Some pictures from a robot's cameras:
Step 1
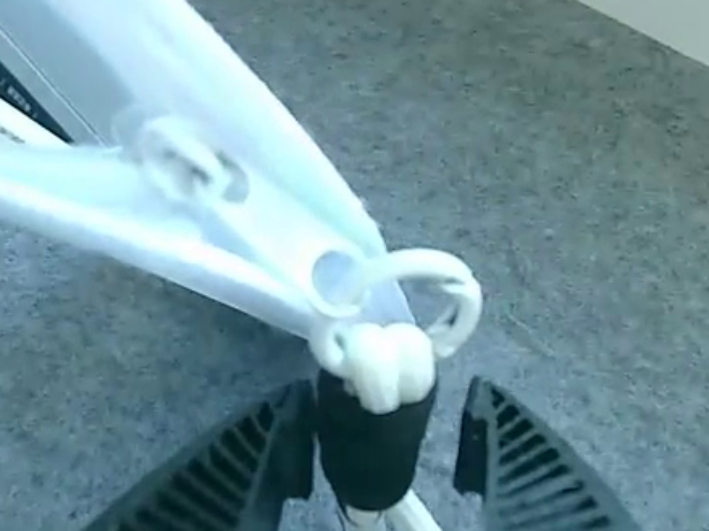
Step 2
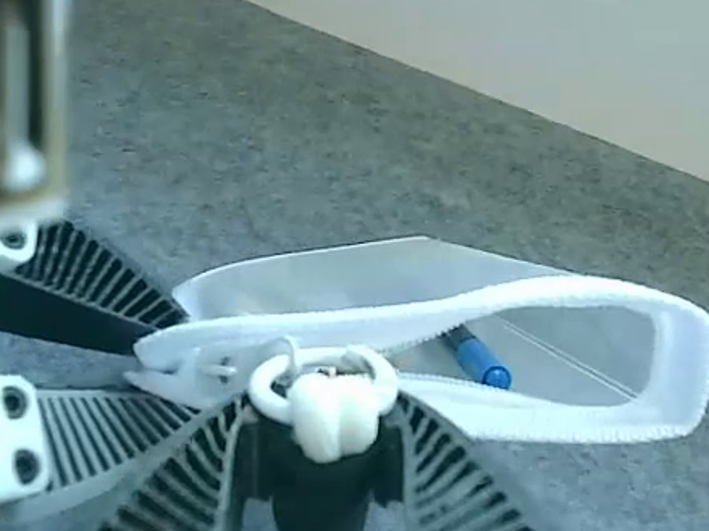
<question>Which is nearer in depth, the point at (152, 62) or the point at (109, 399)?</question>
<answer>point at (109, 399)</answer>
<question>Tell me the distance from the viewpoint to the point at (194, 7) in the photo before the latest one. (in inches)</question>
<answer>16.0</answer>
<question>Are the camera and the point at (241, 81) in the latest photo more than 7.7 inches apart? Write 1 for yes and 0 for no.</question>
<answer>1</answer>
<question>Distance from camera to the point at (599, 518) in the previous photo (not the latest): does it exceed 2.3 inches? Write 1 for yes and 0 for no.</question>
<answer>1</answer>
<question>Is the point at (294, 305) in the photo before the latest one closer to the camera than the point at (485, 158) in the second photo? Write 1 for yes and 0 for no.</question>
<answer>1</answer>
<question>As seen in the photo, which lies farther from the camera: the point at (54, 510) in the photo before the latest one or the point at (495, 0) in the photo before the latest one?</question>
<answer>point at (495, 0) in the photo before the latest one</answer>
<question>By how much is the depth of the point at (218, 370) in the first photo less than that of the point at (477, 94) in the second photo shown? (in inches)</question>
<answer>9.8</answer>
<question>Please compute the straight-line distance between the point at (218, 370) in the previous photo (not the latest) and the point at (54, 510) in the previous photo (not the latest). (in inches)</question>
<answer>2.7</answer>
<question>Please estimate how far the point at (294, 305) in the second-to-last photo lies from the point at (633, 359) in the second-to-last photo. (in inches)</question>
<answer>8.0</answer>
